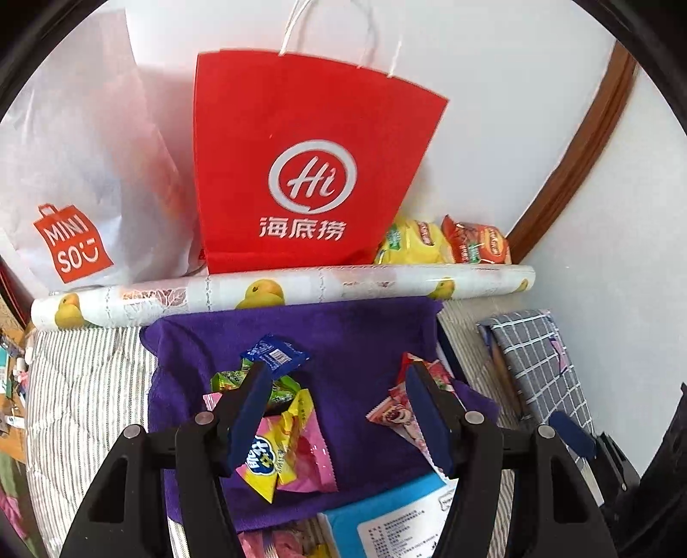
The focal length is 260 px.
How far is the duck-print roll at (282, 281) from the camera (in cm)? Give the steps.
Physical size ≈ 3.8 cm
Endpoints: (281, 269), (284, 305)
Size in the image = √((284 - 281)² + (305 - 269)²) = 36 px
Distance = focal length · physical size / size in the image = 260 · 3.8 / 36 = 27.4 cm
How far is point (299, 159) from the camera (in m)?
0.211
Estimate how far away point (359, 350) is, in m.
0.307
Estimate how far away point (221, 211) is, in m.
0.237
